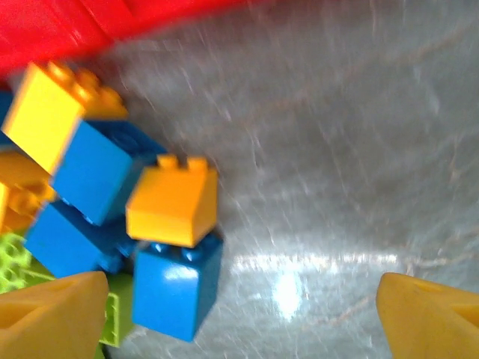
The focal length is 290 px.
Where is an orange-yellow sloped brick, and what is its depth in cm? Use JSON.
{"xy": [174, 206], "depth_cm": 12.6}
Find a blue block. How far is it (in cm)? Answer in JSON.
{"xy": [176, 288], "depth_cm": 12.9}
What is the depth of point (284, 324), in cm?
15.4
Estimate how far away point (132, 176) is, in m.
0.134
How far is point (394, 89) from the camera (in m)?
0.122
